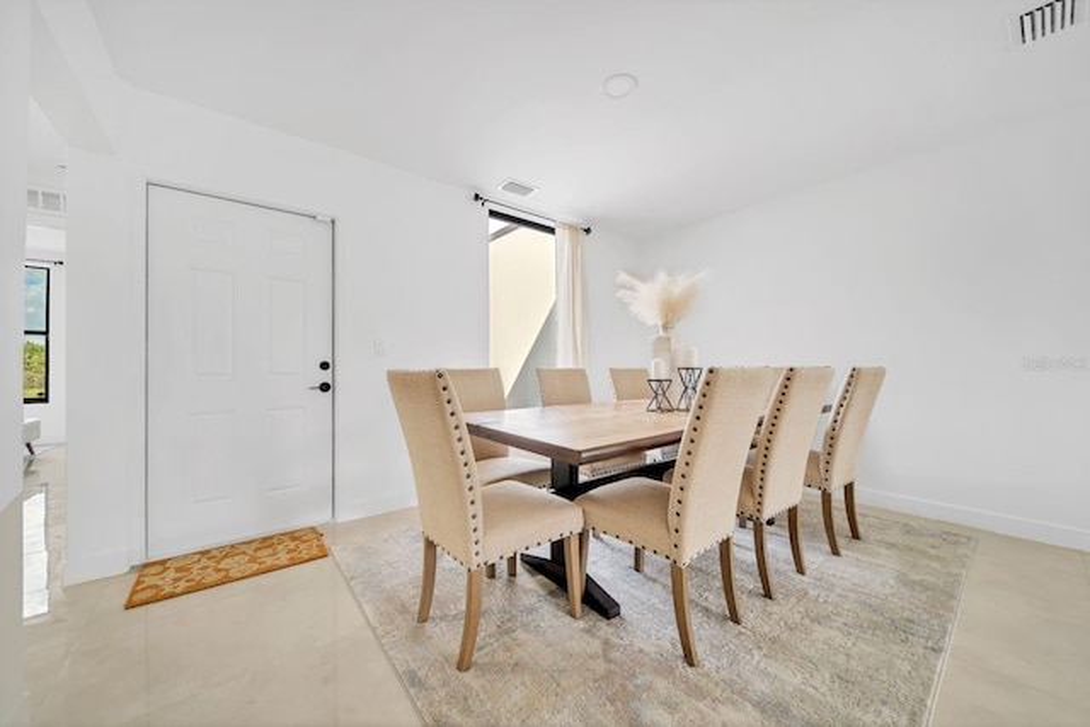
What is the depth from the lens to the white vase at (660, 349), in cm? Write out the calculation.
Edges: (662, 326), (662, 379)
Real size across the view ≈ 30.2 cm
Size in the image = 379 - 326 = 53 px
Focal length ≈ 420 px
Distance = focal length * real size / size in the image = 420 * 30.2 / 53 = 239.3 cm
